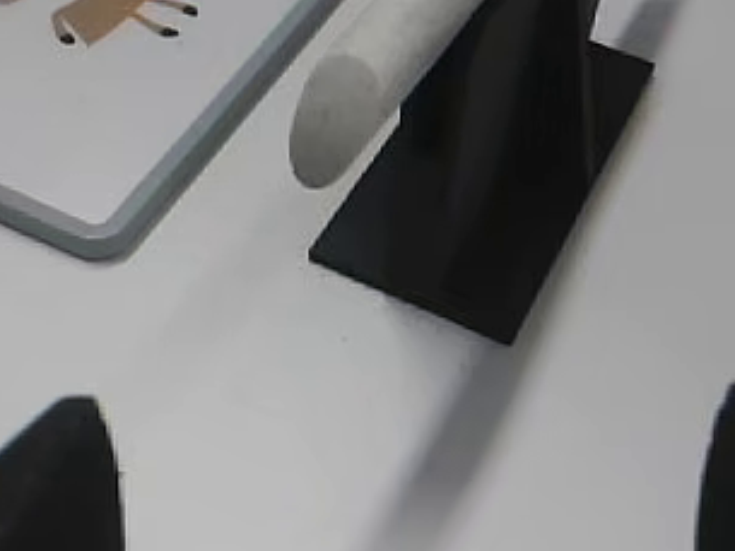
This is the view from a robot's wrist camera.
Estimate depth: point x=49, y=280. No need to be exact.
408 mm.
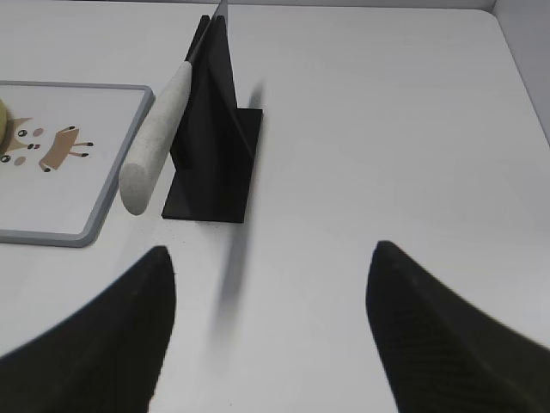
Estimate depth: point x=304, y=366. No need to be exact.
319 mm.
